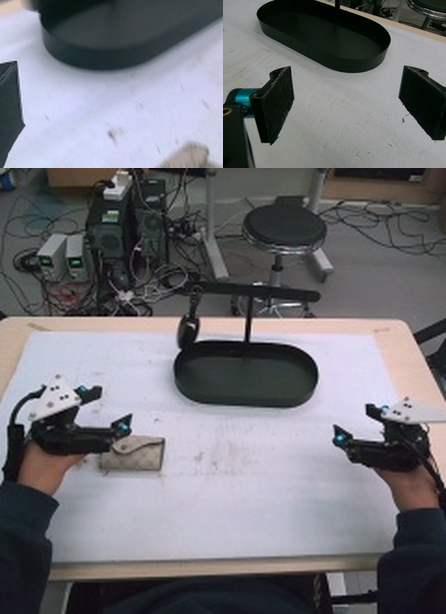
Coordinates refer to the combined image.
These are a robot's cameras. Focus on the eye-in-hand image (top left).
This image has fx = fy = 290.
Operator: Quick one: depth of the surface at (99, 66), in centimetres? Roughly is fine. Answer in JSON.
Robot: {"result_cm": 29}
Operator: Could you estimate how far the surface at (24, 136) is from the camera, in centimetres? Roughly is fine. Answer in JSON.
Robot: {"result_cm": 23}
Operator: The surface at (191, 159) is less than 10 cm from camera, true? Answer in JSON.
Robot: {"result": false}
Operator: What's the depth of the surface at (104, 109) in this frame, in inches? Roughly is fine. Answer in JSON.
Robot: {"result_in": 10}
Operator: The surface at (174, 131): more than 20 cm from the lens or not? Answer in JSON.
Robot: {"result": true}
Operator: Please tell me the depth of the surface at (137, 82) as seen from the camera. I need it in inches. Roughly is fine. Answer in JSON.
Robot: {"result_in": 11}
